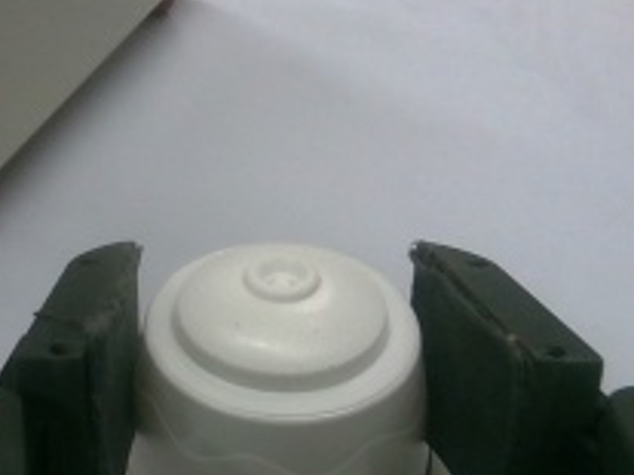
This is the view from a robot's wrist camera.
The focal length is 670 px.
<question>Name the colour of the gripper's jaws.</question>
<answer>The jaws are a dark greenish black.</answer>
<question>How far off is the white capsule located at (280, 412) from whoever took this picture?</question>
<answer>7.8 cm.</answer>
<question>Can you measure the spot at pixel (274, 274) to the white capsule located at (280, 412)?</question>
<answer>2.1 cm.</answer>
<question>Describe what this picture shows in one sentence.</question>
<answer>A rounded white plastic object with a raised ring on top sits between two dark gripper jaws, with a pale surface behind it.</answer>
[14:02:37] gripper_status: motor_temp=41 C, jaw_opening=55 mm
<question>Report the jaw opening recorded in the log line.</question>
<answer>The log line records a jaw opening of 55 mm.</answer>
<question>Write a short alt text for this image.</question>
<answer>White rounded object between gripper jaws</answer>
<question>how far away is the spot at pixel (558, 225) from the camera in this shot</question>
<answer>22.2 cm.</answer>
